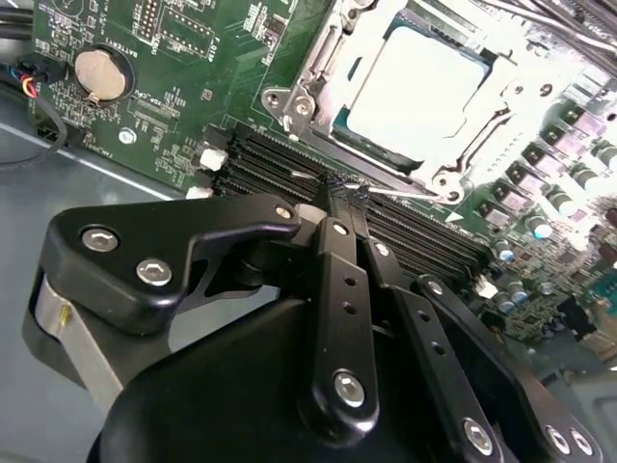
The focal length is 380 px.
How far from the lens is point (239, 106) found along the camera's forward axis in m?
0.162

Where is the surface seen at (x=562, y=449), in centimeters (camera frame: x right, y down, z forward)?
(5.0, 4.3, 7.5)

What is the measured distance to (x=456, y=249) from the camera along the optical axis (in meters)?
0.195

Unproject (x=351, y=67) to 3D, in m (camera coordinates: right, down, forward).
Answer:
(0.017, -0.061, 0.144)

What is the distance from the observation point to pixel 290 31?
144 mm

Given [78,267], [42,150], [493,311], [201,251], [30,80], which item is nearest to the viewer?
[78,267]

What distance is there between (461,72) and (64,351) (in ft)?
0.491

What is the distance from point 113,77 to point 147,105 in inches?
0.65

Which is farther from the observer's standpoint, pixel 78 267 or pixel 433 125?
pixel 433 125

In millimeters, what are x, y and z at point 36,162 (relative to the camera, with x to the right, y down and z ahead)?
(-109, -27, 152)

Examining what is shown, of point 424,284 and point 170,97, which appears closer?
point 424,284

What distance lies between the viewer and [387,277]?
0.360 feet

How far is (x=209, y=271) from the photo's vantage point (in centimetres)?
9.6

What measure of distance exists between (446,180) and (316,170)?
0.058 m

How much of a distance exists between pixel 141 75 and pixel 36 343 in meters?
0.117

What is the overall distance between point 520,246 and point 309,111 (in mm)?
126

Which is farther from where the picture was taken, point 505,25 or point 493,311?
point 493,311

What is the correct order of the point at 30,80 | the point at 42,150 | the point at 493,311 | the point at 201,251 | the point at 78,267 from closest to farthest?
the point at 78,267, the point at 201,251, the point at 30,80, the point at 42,150, the point at 493,311

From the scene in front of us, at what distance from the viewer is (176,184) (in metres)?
0.186

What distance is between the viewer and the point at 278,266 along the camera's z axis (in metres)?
0.110

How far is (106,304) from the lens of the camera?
68 millimetres

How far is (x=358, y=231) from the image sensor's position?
13.0 cm

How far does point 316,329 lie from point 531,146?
0.141 metres
